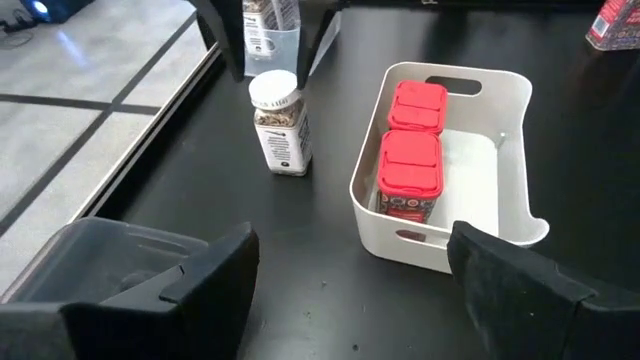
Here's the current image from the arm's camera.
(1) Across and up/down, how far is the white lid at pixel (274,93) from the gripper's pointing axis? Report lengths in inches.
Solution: 2.1 inches left; 1.3 inches up
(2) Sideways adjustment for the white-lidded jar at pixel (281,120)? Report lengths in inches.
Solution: 2.0 inches left
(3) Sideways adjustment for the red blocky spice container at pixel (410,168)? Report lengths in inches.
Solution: 2.2 inches right
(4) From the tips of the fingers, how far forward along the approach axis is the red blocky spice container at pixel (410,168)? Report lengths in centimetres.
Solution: 14.1 centimetres
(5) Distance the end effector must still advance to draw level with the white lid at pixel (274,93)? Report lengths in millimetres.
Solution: 196 millimetres
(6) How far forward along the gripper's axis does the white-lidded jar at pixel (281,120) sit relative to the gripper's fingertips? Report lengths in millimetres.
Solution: 207 millimetres
